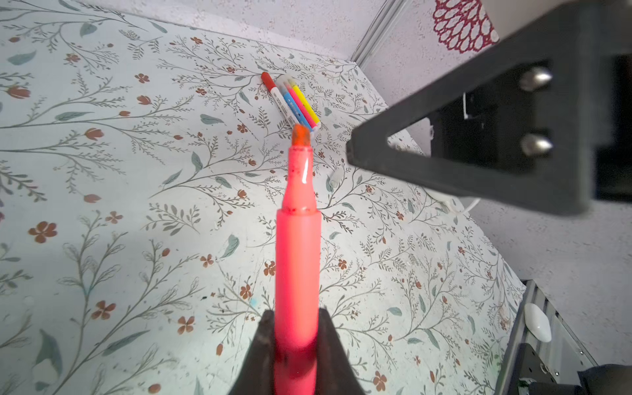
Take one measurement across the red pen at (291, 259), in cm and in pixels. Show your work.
Actual span ≈ 1.4 cm
Opposite edges: (275, 259), (319, 260)
Apparent span = √((319 - 275)² + (260 - 259)²) = 44 px
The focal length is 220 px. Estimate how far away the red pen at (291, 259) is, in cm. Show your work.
Distance from the camera = focal length · actual span / apparent span = 220 · 1.4 / 44 = 7.0 cm
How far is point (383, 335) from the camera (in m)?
0.276
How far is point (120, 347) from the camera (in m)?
0.170
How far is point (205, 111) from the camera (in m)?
0.324
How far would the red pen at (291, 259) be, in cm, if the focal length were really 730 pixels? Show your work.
Distance from the camera = focal length · actual span / apparent span = 730 · 1.4 / 44 = 23.2 cm
